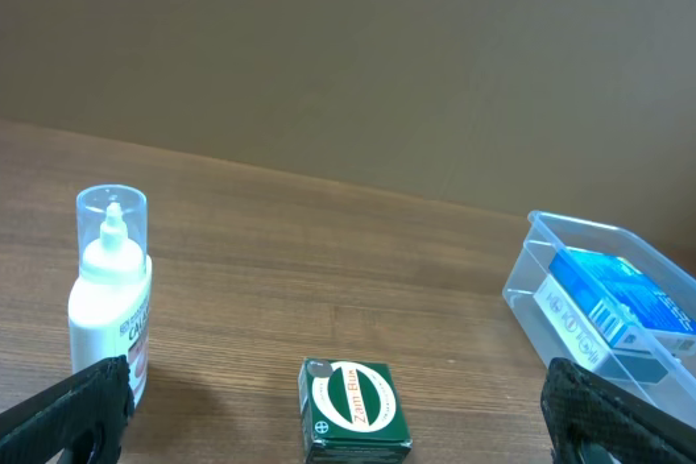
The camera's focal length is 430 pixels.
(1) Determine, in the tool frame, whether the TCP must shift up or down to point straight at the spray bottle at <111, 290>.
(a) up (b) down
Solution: (b) down
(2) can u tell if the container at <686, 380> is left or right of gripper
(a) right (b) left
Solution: (a) right
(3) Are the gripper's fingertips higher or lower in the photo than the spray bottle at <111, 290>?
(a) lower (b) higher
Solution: (a) lower
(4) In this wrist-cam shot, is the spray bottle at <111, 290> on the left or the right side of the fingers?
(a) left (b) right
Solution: (a) left
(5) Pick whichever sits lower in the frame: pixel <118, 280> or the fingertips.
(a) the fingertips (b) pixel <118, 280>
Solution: (a) the fingertips
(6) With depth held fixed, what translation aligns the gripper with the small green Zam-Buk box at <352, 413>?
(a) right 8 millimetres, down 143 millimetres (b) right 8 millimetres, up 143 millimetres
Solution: (a) right 8 millimetres, down 143 millimetres
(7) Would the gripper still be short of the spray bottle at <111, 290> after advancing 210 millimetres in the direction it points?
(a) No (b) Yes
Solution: (a) No
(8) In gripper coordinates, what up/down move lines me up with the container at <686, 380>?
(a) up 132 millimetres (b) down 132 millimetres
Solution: (b) down 132 millimetres
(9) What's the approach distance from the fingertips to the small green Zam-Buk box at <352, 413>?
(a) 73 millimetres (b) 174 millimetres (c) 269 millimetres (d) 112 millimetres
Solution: (d) 112 millimetres
